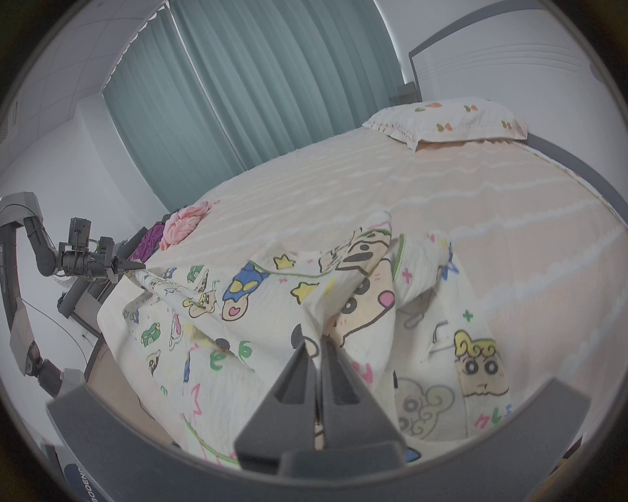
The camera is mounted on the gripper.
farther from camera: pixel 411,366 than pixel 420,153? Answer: no
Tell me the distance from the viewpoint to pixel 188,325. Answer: around 12.6 cm
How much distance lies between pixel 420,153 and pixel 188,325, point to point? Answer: around 50.0 cm
